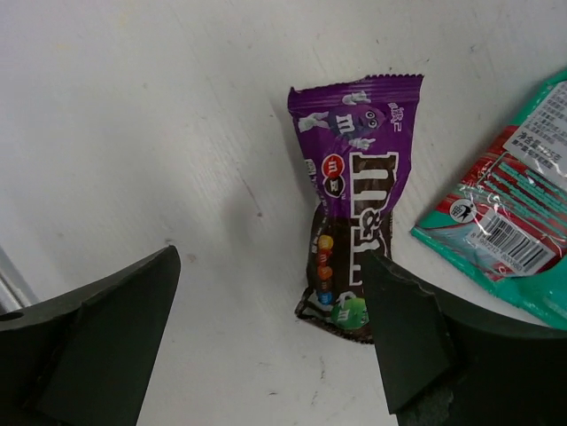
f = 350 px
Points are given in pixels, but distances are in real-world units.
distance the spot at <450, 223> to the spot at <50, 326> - 166 millimeters
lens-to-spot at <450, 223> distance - 171 millimeters
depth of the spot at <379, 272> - 126 millimeters
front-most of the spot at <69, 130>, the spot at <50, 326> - the spot at <50, 326>
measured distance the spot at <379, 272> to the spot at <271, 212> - 78 millimeters
